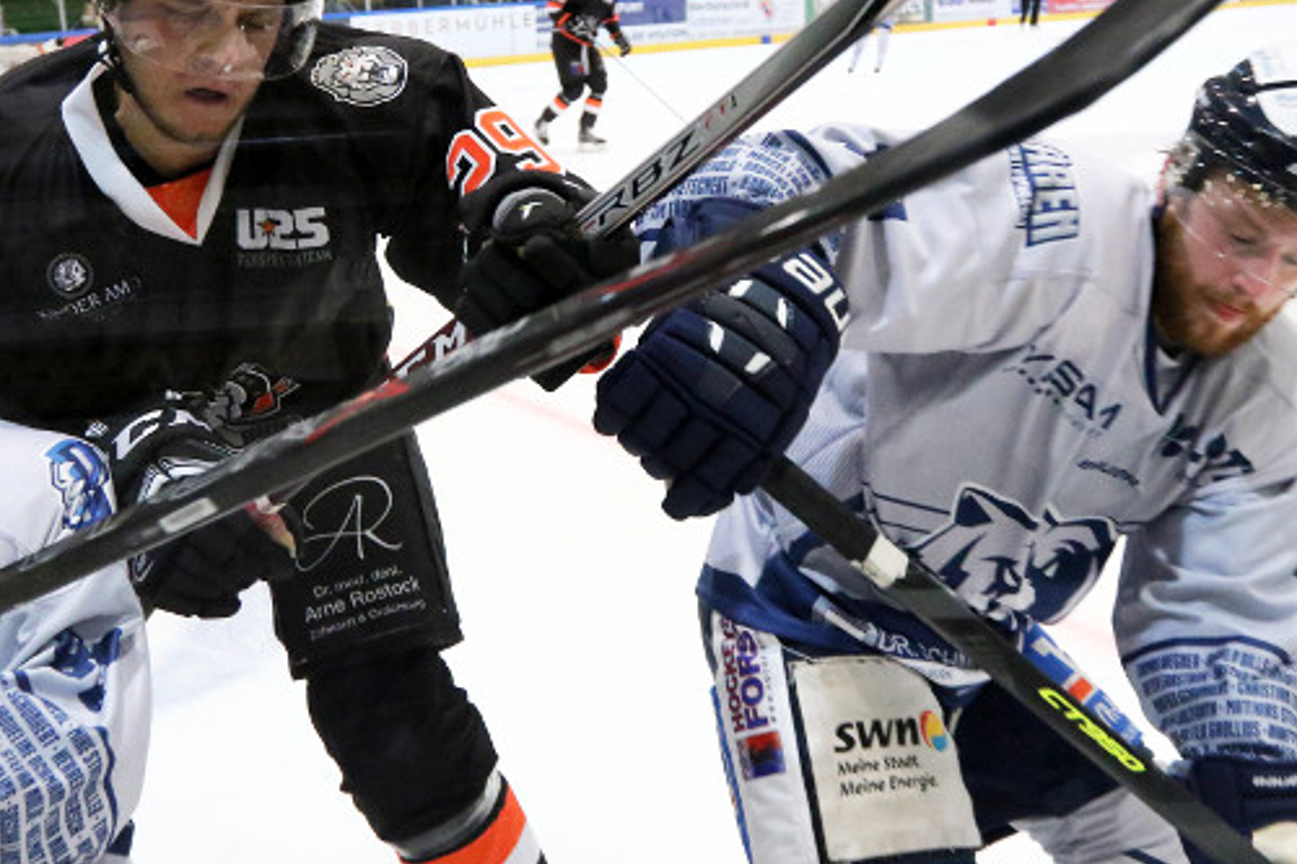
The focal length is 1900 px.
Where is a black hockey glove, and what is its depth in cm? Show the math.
Location: (725, 382)
Endpoints: (644, 468), (831, 271)
Span in the image = √((831 − 644)² + (468 − 271)²) = 272 px
Actual span ≈ 23.3 cm
Depth = focal length × actual span ÷ span in the image = 1900 × 23.3 ÷ 272 = 162.8 cm
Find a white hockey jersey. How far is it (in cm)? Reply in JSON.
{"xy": [1038, 439], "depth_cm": 200.5}
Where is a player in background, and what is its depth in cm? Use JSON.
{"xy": [260, 317], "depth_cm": 243.6}
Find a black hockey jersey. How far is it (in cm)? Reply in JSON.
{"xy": [247, 258], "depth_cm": 239.1}
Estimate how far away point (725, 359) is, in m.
1.621
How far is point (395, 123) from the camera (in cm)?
240.1
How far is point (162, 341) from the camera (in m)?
2.422
